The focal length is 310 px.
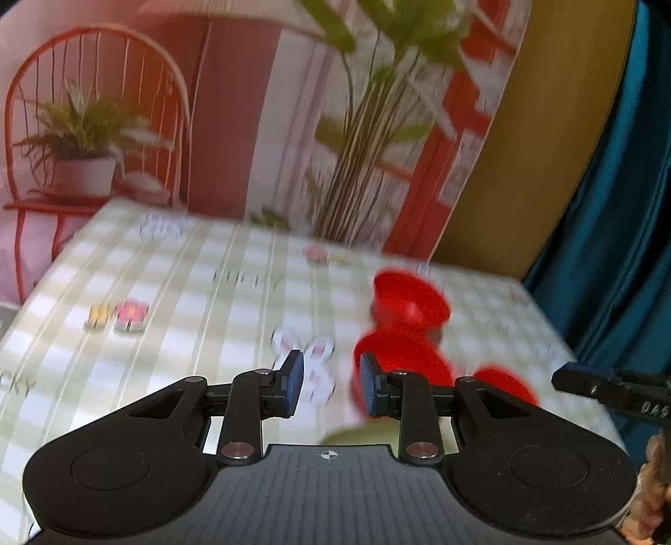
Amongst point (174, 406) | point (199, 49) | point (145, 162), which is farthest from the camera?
point (145, 162)

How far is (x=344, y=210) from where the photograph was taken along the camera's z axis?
550mm

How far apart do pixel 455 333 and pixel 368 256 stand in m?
0.199

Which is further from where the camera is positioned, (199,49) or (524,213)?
(524,213)

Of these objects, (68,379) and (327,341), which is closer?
(68,379)

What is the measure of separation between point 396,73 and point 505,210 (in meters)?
0.348

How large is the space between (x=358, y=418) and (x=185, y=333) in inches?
8.10

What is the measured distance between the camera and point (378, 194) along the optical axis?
0.529 m

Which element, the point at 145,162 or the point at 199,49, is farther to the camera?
the point at 145,162

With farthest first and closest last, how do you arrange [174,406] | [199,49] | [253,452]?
1. [199,49]
2. [174,406]
3. [253,452]

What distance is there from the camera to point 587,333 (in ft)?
1.827

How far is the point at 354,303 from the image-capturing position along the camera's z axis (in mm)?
432

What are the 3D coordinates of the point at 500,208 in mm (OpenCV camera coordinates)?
(351, -164, 549)

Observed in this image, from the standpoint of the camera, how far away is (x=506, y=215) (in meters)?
0.559

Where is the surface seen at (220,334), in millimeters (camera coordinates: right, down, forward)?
(-119, 49, 335)

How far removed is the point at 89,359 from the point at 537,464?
35.1 centimetres

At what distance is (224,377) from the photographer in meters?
0.292

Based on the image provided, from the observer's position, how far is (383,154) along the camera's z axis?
1.575ft

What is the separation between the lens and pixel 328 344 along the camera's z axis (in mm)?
363

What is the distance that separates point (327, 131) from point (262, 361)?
0.358 m

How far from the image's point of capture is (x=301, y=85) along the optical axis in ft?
1.303

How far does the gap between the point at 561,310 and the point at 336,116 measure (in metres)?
0.662

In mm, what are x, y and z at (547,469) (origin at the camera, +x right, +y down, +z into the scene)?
(45, 37, 44)
